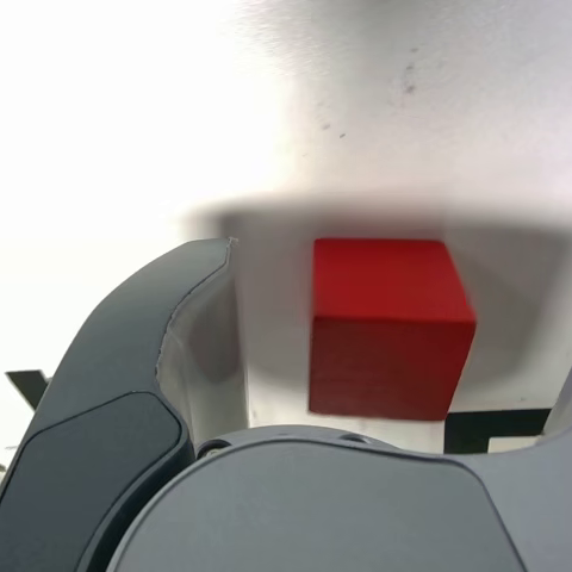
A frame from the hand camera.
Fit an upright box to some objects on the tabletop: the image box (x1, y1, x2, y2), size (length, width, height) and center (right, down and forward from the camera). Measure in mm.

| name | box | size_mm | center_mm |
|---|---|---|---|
| red cube | [309, 238, 475, 421] | [38, 33, 46] | [27, 9, 141] |

